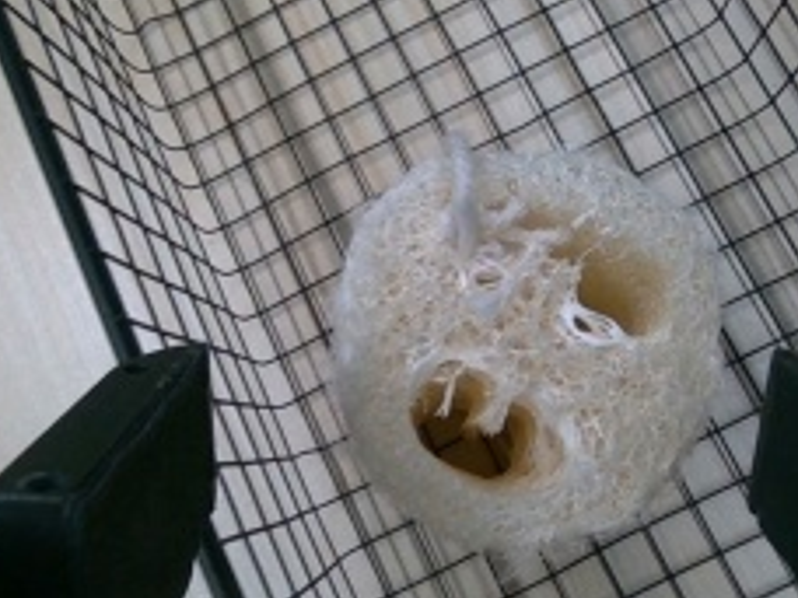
I'm curious how wide the loofah sponge is. Answer in centimeters.
Roughly 5.8 cm.
What's the depth to the loofah sponge in centimeters?
Depth: 11.5 cm.
